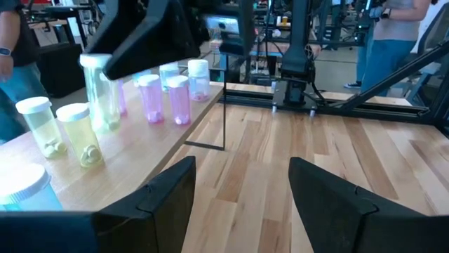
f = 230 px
If the robot must leave behind whichever item appears nearer the bottom of the photo, which of the pink bottle seen at (177, 81) or the white cap seen at (25, 180) does it take? Answer: The pink bottle.
Judging sizes from this photo as if everything were the same distance away, would you overestimate or underestimate the size of the white cap seen at (25, 180) relative to the pink bottle seen at (177, 81)? Answer: Overestimate.
A gripper sweeps horizontally across the image from the left edge to the right edge. Which does it pass first, the white cap seen at (25, 180) or the pink bottle seen at (177, 81)? Answer: The white cap.
If the white cap seen at (25, 180) slid sideways at a constant speed, which way, right or left, would get it out of the photo later? Answer: Right.
